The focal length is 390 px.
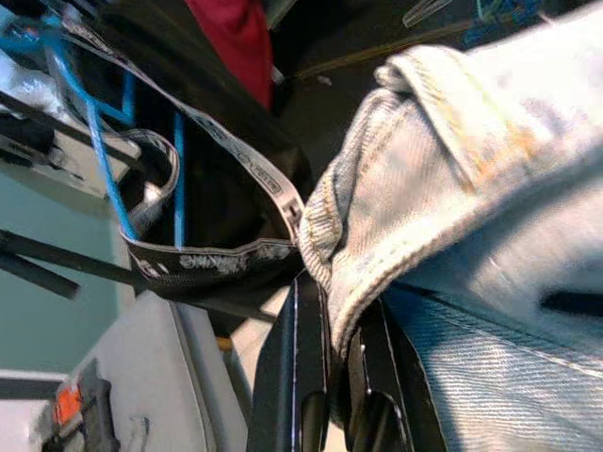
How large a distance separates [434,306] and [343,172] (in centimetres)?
4.2

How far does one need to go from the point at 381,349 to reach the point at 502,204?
1.41 inches

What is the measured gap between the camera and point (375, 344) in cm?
7.6

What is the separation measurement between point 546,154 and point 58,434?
126.7cm

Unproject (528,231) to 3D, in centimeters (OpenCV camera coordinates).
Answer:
(4.3, 0.1, 7.4)

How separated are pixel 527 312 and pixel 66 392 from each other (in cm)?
125.7

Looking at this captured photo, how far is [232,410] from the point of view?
931 millimetres

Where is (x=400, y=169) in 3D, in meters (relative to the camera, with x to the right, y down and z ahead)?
(0.021, -0.012, 0.084)

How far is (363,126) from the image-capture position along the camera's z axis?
0.303 ft

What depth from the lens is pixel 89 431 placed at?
896 mm

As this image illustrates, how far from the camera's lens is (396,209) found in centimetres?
8.6

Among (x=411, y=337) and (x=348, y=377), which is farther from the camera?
(x=411, y=337)

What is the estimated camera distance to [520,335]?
0.307 feet

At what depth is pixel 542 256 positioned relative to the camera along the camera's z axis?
75 millimetres

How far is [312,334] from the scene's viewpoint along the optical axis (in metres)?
0.08

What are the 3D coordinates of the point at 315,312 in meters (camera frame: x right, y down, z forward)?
(0.002, 0.019, 0.082)

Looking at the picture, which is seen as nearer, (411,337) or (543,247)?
(543,247)

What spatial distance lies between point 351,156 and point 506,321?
0.06 m

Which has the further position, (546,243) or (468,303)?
(468,303)

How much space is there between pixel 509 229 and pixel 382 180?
0.03 metres

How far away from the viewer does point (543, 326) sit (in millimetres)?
90
